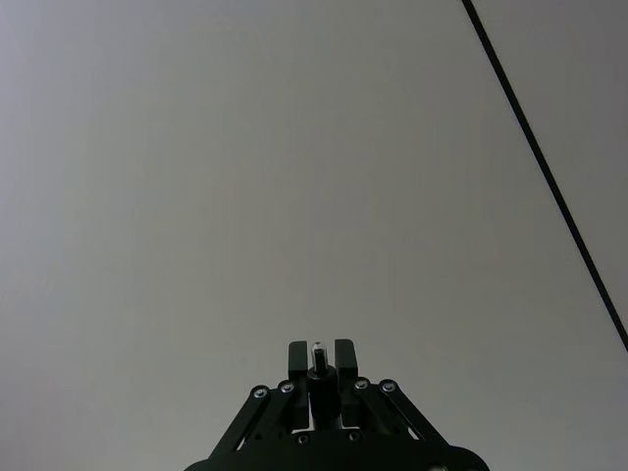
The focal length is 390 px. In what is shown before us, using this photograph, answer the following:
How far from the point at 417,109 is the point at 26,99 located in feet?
1.07

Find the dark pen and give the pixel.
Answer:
(319,354)

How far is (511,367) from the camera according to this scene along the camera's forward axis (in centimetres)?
28.8

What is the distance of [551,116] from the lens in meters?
0.21

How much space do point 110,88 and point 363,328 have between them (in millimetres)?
276

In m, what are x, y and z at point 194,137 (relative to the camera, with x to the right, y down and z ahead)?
(-0.088, -0.075, 0.293)

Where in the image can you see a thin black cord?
(553,187)

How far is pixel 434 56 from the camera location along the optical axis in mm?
222

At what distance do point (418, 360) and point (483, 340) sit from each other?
0.178 feet

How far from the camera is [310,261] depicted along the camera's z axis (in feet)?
1.00

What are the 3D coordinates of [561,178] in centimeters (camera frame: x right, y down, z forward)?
(14.8, -3.4, 22.6)

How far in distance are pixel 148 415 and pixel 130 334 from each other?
0.12 meters

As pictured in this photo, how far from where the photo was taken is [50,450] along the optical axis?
0.59 m

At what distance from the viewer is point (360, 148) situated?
257 millimetres

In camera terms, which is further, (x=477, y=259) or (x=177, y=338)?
(x=177, y=338)

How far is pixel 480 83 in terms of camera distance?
22.0 centimetres

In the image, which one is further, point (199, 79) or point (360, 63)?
point (199, 79)

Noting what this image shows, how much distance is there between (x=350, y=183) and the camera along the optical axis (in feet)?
0.88

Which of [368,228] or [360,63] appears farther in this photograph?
[368,228]
